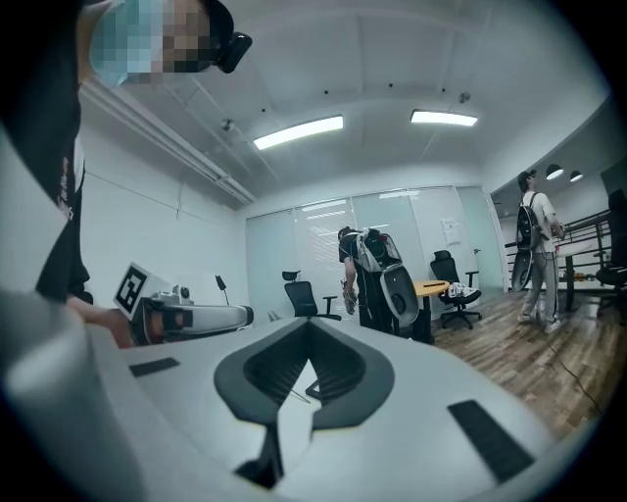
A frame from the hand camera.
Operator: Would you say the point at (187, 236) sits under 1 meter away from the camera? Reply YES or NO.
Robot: NO.
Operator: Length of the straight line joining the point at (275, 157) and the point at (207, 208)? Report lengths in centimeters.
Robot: That's roughly 171.9 centimeters.
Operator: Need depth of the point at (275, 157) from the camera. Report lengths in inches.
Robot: Approximately 110.0 inches.
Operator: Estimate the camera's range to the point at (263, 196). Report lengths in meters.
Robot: Somewhere near 2.988 meters.
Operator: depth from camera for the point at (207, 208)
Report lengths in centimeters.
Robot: 226.8 centimeters.
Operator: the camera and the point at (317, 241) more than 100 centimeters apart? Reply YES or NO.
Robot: YES.
